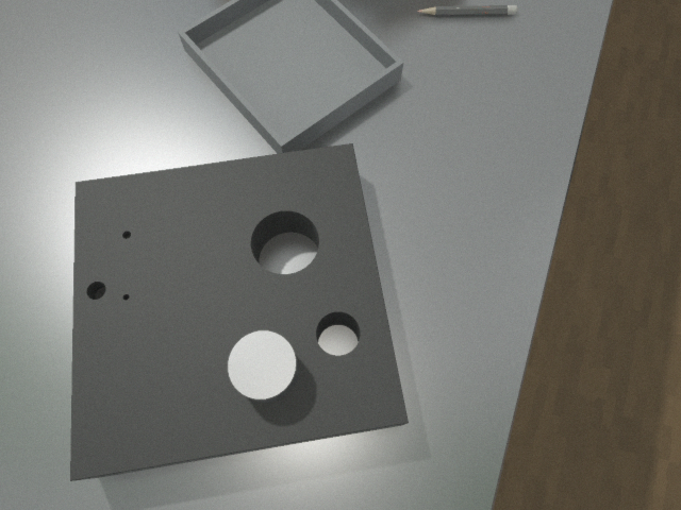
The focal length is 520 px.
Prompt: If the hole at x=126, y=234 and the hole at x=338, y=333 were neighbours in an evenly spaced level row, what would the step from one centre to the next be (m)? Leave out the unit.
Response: 0.17

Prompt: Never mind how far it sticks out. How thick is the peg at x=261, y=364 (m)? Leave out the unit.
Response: 0.04

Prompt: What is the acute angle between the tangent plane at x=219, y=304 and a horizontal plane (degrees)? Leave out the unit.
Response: 0

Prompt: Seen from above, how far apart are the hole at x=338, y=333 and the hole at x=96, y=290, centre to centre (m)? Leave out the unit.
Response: 0.17

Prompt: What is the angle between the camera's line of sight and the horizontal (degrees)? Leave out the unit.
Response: 70

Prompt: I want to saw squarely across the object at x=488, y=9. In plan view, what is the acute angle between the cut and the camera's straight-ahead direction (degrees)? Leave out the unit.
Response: 1

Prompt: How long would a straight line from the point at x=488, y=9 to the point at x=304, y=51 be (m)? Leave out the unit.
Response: 0.18

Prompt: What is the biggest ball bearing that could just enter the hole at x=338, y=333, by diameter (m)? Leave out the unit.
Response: 0.03

